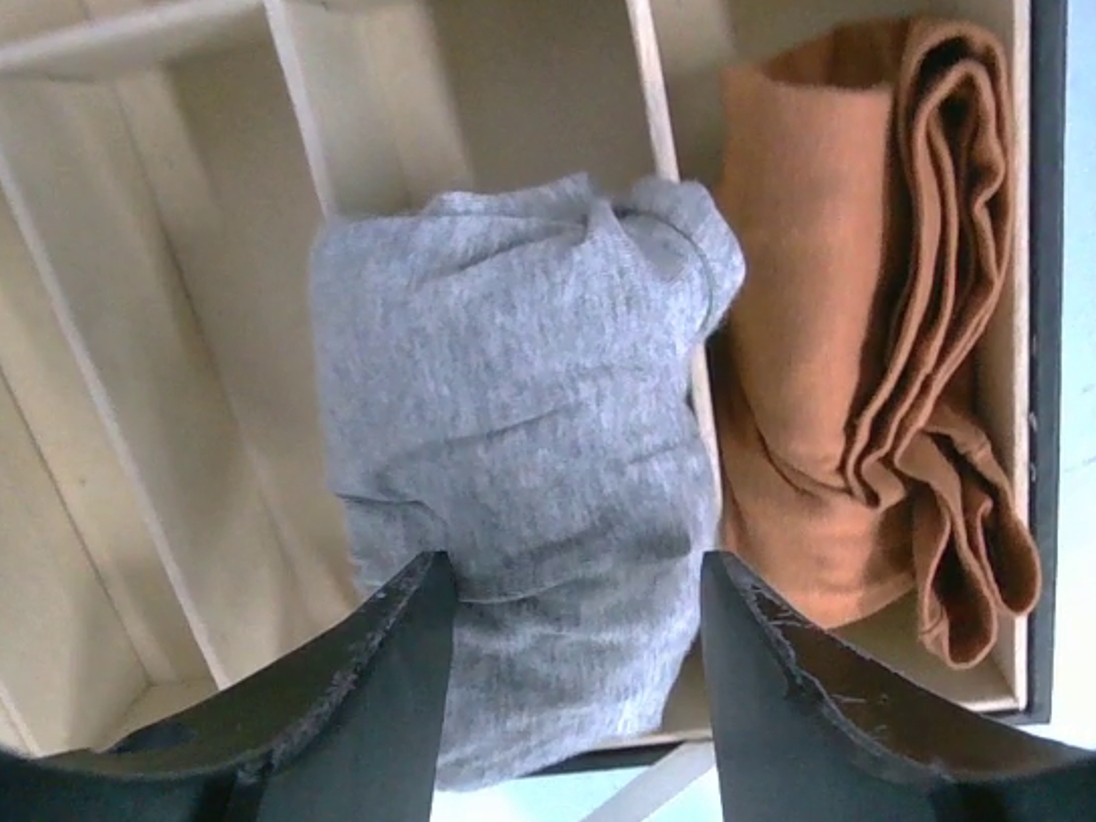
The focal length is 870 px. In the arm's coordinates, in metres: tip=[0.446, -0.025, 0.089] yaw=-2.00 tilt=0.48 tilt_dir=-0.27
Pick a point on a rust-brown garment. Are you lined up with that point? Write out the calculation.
Rust-brown garment: at (866, 178)
Where the gripper would land: (576, 568)
Gap right in the image ≈ 0.046 m
Gap up in the image ≈ 0.062 m
Image right, in the arm's axes = (cos(yaw), sin(yaw)) = (cos(-2.00), sin(-2.00)) = (-0.416, -0.909)
Image up, in the arm's axes = (-sin(yaw), cos(yaw)) = (0.909, -0.416)
Move = gap right × image right + gap up × image up = 0.046 × (-0.416, -0.909) + 0.062 × (0.909, -0.416) = (0.037, -0.068) m
New position = tip + move = (0.446, -0.025) + (0.037, -0.068) = (0.483, -0.093) m
Length of the move = √(0.037² + (-0.068)²) = 0.077 m
Lined up (within 0.02 m)? 0.077 ≥ 0.02, so no
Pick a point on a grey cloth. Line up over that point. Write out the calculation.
Grey cloth: at (517, 310)
Where the gripper would land: (576, 568)
Gap right in the image ≈ -0.007 m
Gap up in the image ≈ 0.045 m
Image right, in the arm's axes = (cos(yaw), sin(yaw)) = (cos(-2.00), sin(-2.00)) = (-0.416, -0.909)
Image up, in the arm's axes = (-sin(yaw), cos(yaw)) = (0.909, -0.416)
Move = gap right × image right + gap up × image up = -0.007 × (-0.416, -0.909) + 0.045 × (0.909, -0.416) = (0.044, -0.012) m
New position = tip + move = (0.446, -0.025) + (0.044, -0.012) = (0.490, -0.037) m
Length of the move = √(0.044² + (-0.012)²) = 0.046 m
Lined up to begin with (within 0.02 m)? 0.046 ≥ 0.02, so no
